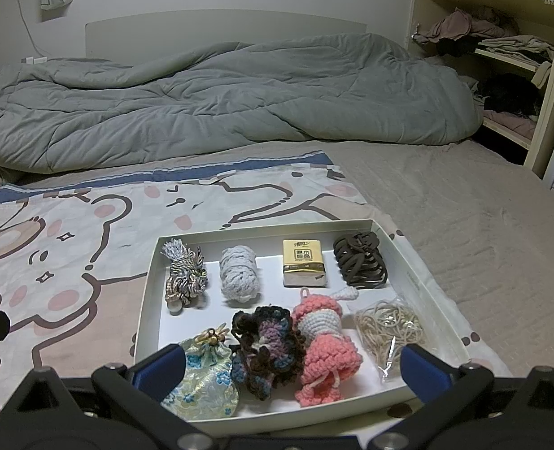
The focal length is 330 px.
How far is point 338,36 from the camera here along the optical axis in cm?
111.2

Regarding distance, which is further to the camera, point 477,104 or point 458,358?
point 477,104

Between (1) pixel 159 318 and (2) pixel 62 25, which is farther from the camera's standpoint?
(2) pixel 62 25

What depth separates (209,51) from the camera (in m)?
1.09

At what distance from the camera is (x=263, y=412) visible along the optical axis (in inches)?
10.96

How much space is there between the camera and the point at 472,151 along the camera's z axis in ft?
3.15

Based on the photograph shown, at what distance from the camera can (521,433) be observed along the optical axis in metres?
0.04

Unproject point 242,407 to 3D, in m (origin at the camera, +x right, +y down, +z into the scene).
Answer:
(-0.035, 0.170, 0.281)

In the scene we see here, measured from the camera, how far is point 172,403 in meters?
0.26

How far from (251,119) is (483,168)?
0.69 m

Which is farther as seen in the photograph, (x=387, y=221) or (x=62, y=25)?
(x=62, y=25)

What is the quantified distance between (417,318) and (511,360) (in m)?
0.16

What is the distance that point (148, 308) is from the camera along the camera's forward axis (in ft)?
1.15

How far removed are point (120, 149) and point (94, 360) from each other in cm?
61.8

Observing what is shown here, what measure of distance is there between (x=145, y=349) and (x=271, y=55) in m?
1.06

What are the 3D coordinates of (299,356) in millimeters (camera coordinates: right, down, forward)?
(20, 119, 287)

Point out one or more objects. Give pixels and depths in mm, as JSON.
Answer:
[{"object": "rumpled grey duvet", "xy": [199, 106], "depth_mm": 868}, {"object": "bear-print blanket", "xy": [64, 267], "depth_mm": 446}, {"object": "floral pouch", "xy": [203, 379], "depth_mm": 278}, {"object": "white tray", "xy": [418, 287], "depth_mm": 371}, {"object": "grey yarn ball", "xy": [240, 274], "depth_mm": 393}, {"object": "yellow tissue pack", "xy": [303, 262], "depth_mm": 431}]

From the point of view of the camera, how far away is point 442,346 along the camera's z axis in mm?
314
